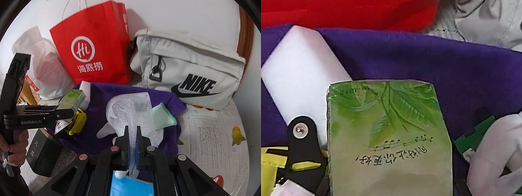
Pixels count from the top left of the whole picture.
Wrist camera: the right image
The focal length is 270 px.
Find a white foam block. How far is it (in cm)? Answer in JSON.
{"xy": [301, 70], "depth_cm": 17.1}
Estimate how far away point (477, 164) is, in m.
0.199
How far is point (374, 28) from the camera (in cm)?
24.0
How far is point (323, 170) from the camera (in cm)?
16.1
